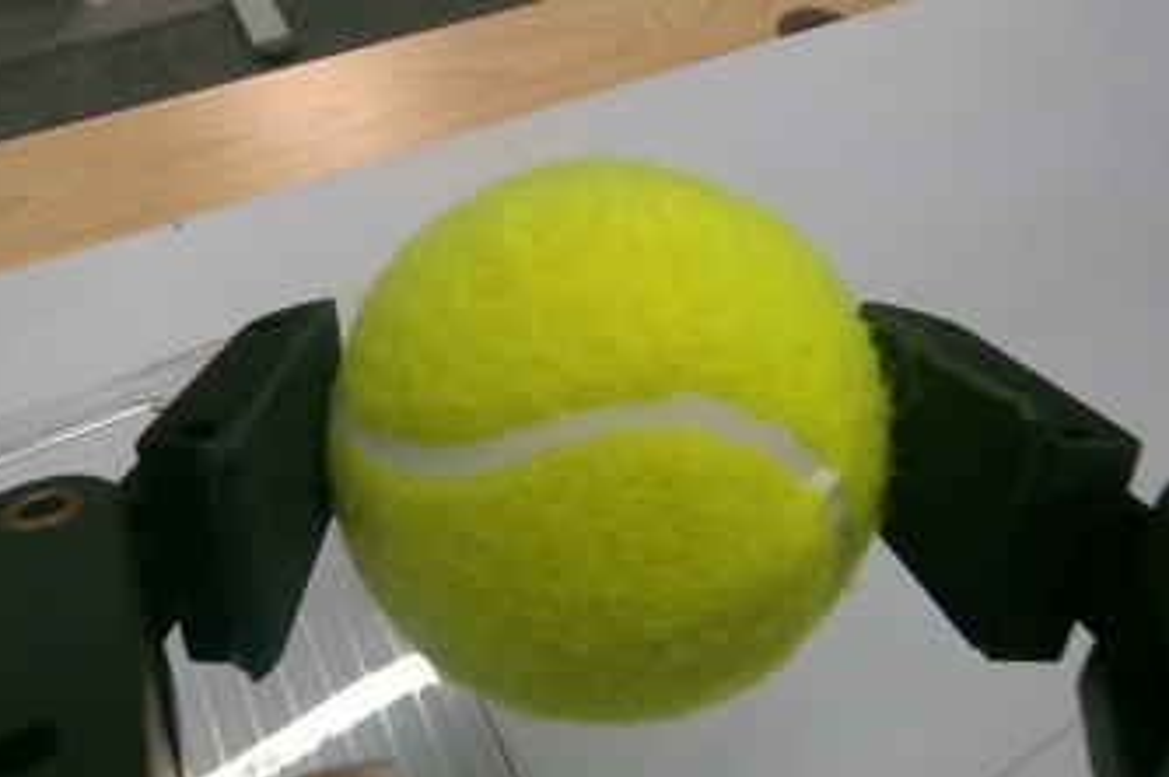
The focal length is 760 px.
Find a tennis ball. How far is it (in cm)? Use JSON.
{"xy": [610, 411], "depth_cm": 7.9}
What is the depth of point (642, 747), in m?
0.203
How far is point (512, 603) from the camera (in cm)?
8.3
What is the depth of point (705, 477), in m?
0.078
